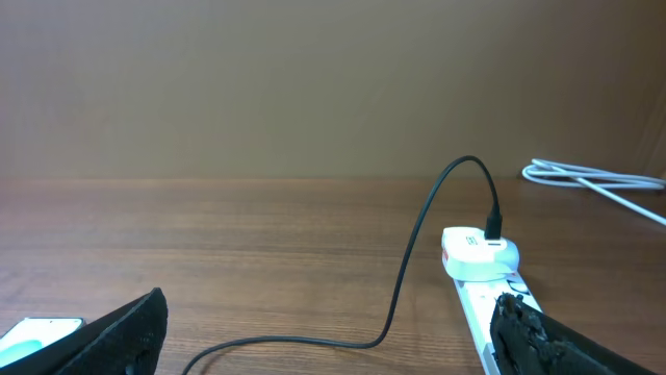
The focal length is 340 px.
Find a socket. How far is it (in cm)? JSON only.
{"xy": [481, 281], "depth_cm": 32.7}
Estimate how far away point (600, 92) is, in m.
0.54
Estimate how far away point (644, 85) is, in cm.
53.3
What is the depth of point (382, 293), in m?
0.36
